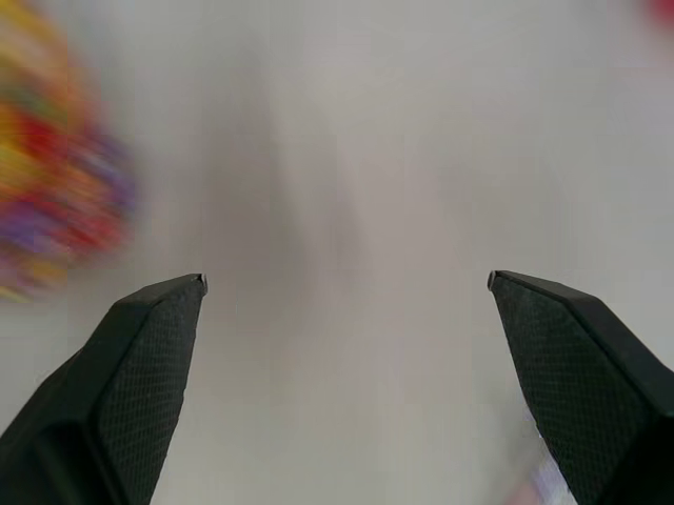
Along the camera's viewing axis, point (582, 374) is 7 centimetres out.
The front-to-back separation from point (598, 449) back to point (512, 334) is 3 centimetres.
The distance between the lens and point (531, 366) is 8 centimetres.
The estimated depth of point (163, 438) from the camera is 8 centimetres.
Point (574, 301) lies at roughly 7 centimetres from the camera.
